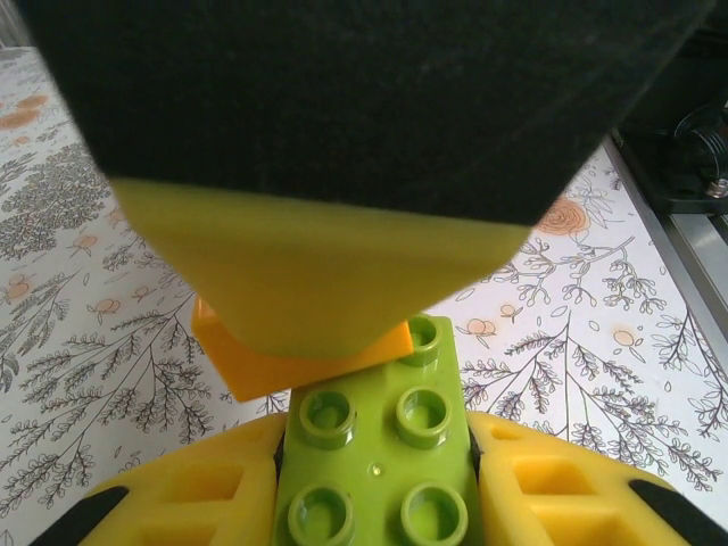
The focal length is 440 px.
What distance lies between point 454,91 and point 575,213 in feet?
0.916

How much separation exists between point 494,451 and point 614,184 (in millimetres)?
286

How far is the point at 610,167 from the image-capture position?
0.315 metres

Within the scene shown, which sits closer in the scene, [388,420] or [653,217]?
[388,420]

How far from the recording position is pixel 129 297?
0.249m

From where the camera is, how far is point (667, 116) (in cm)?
30.6

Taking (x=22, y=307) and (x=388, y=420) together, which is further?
(x=22, y=307)

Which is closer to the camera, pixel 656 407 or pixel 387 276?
pixel 387 276

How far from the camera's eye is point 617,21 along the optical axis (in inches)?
1.22

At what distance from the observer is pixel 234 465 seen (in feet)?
0.229

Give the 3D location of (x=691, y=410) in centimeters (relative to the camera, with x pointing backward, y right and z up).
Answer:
(-18.5, 13.6, -5.7)

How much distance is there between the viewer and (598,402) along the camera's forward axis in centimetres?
18.9

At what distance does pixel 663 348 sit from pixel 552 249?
0.078 meters

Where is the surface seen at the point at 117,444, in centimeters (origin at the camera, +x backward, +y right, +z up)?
(-18.7, -10.7, -7.3)

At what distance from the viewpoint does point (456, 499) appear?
6.4 cm

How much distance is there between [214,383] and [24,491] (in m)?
0.081

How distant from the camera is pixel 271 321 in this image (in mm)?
53

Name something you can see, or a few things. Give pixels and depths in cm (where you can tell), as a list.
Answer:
- orange brick (284, 362)
- lime lego brick (381, 466): 7.0 cm
